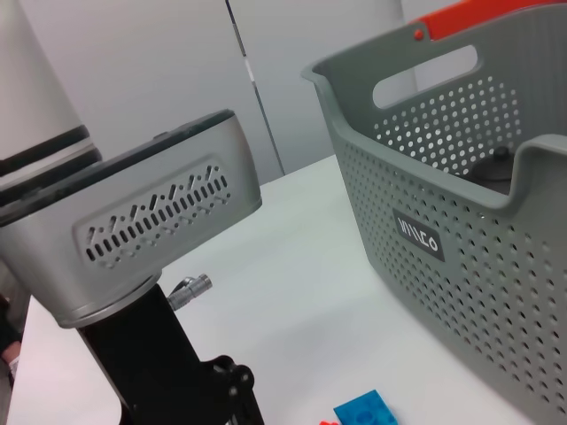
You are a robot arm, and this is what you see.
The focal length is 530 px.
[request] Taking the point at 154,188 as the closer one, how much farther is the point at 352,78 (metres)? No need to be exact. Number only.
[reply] 0.24
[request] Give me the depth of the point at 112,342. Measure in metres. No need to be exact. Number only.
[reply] 0.24
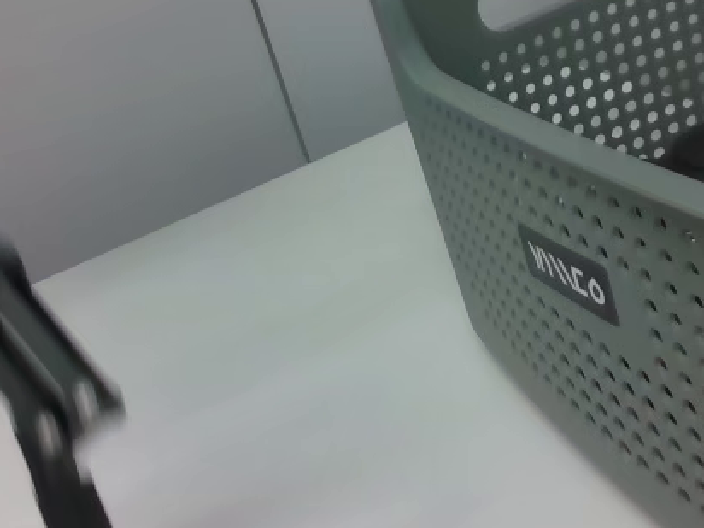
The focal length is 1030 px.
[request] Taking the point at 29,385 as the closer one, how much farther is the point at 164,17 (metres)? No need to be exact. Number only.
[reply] 0.47
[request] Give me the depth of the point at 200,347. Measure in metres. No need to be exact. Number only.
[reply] 0.57
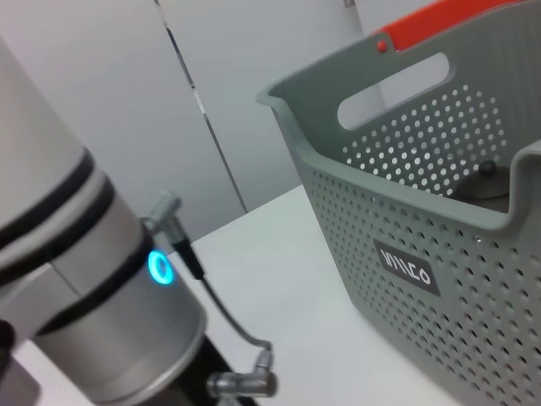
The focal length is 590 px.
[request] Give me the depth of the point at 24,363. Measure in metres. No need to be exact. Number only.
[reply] 0.61
